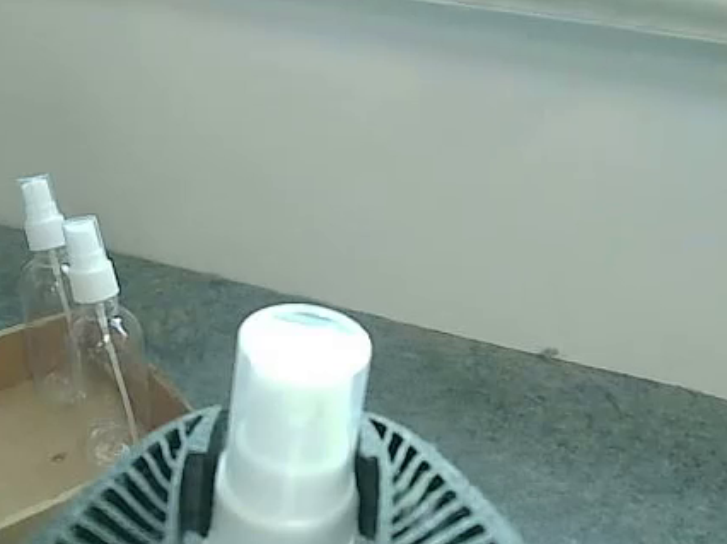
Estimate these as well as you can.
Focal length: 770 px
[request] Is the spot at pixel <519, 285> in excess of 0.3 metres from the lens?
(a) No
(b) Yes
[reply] b
